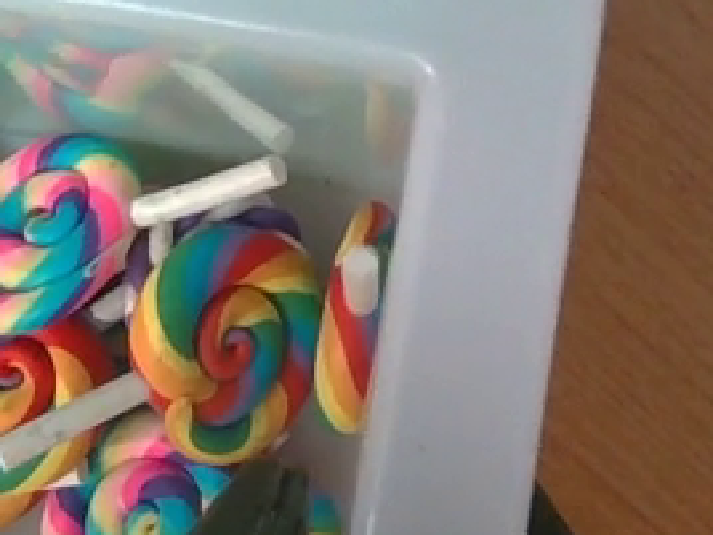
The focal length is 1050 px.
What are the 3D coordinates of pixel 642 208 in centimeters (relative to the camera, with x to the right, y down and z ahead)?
(3.9, -0.8, 14.1)

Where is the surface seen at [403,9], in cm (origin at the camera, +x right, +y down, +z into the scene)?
(0.4, -2.0, 7.9)

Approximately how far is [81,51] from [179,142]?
3.0cm

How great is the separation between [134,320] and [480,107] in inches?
2.29

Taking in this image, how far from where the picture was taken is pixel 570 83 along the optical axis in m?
0.078

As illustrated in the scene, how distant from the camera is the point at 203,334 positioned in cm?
12.0

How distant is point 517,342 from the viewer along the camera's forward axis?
0.246 ft

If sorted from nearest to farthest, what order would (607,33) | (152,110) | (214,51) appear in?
(214,51) < (152,110) < (607,33)

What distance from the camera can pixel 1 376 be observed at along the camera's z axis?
12.5 centimetres

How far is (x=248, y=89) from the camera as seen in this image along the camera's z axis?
3.74 inches

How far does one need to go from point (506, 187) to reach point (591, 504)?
0.076 m

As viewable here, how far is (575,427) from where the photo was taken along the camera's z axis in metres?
0.140

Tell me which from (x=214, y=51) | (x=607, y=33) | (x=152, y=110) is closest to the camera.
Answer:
(x=214, y=51)

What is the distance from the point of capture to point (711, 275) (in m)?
0.140

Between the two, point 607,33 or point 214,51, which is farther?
point 607,33

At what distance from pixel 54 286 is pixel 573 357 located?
0.220ft

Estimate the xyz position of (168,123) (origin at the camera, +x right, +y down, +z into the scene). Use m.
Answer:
(-0.021, -0.016, 0.114)

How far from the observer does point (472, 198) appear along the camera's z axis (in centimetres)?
7.6

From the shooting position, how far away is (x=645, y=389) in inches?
5.51

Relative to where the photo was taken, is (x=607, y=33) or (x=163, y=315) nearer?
(x=163, y=315)

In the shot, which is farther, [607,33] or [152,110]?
[607,33]

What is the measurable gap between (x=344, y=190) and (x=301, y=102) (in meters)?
0.033
